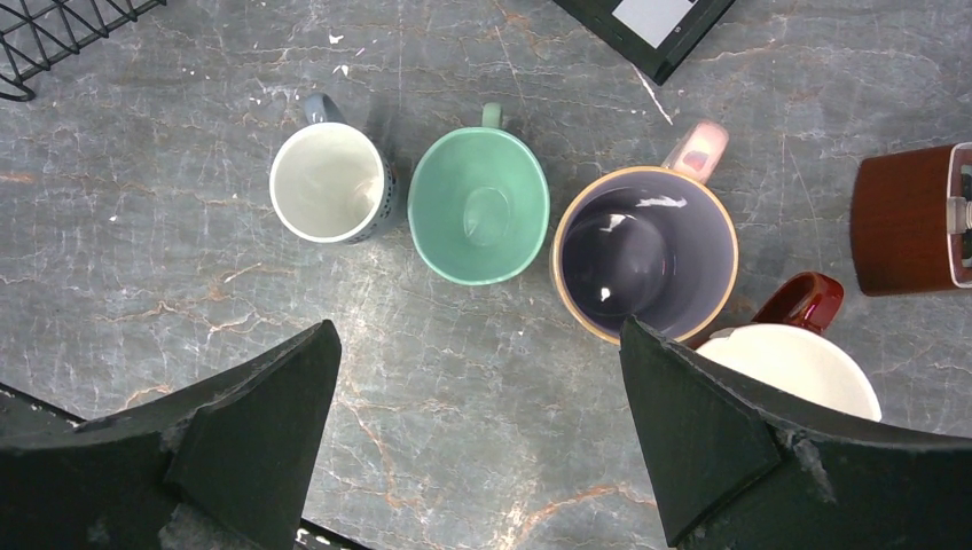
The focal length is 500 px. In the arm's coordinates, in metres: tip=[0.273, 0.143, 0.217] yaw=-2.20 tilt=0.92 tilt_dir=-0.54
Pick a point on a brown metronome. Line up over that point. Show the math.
Brown metronome: pixel (912, 188)
Where the gripper would land: (513, 308)
Error right in the picture: about 0.234 m
Error up in the picture: about 0.073 m
Picture right, in the arm's axes = (cos(yaw), sin(yaw)) = (cos(-2.20), sin(-2.20)) = (-0.589, -0.808)
Picture up, in the arm's axes = (-sin(yaw), cos(yaw)) = (0.808, -0.589)
Move = error right * picture right + error up * picture up = 0.234 * (-0.589, -0.808) + 0.073 * (0.808, -0.589) = (-0.079, -0.232) m
New position = tip + move = (0.273, 0.143) + (-0.079, -0.232) = (0.194, -0.089) m
Distance to move = sqrt((-0.079)^2 + (-0.232)^2) = 0.245 m
Already lined up (within 0.02 m)? 0.245 >= 0.02, so no
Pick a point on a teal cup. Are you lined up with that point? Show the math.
Teal cup: pixel (477, 194)
Where the gripper would land: (513, 308)
Error right in the picture: about -0.026 m
Error up in the picture: about 0.081 m
Picture right, in the arm's axes = (cos(yaw), sin(yaw)) = (cos(-2.20), sin(-2.20)) = (-0.589, -0.808)
Picture up, in the arm's axes = (-sin(yaw), cos(yaw)) = (0.808, -0.589)
Move = error right * picture right + error up * picture up = -0.026 * (-0.589, -0.808) + 0.081 * (0.808, -0.589) = (0.081, -0.027) m
New position = tip + move = (0.273, 0.143) + (0.081, -0.027) = (0.354, 0.116) m
Distance to move = sqrt(0.081^2 + (-0.027)^2) = 0.085 m
Lined up (within 0.02 m)? 0.085 >= 0.02, so no
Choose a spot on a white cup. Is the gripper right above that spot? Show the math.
White cup: pixel (332, 178)
Where the gripper would land: (513, 308)
Error right in the picture: about -0.116 m
Error up in the picture: about 0.086 m
Picture right, in the arm's axes = (cos(yaw), sin(yaw)) = (cos(-2.20), sin(-2.20)) = (-0.589, -0.808)
Picture up, in the arm's axes = (-sin(yaw), cos(yaw)) = (0.808, -0.589)
Move = error right * picture right + error up * picture up = -0.116 * (-0.589, -0.808) + 0.086 * (0.808, -0.589) = (0.138, 0.043) m
New position = tip + move = (0.273, 0.143) + (0.138, 0.043) = (0.411, 0.186) m
Distance to move = sqrt(0.138^2 + 0.043^2) = 0.145 m
Lined up (within 0.02 m)? 0.145 >= 0.02, so no
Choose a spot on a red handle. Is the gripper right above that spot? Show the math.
Red handle: pixel (805, 303)
Where the gripper would land: (513, 308)
Error right in the picture: about 0.164 m
Error up in the picture: about 0.006 m
Picture right, in the arm's axes = (cos(yaw), sin(yaw)) = (cos(-2.20), sin(-2.20)) = (-0.589, -0.808)
Picture up, in the arm's axes = (-sin(yaw), cos(yaw)) = (0.808, -0.589)
Move = error right * picture right + error up * picture up = 0.164 * (-0.589, -0.808) + 0.006 * (0.808, -0.589) = (-0.092, -0.136) m
New position = tip + move = (0.273, 0.143) + (-0.092, -0.136) = (0.181, 0.007) m
Distance to move = sqrt((-0.092)^2 + (-0.136)^2) = 0.164 m
Lined up (within 0.02 m)? 0.164 >= 0.02, so no
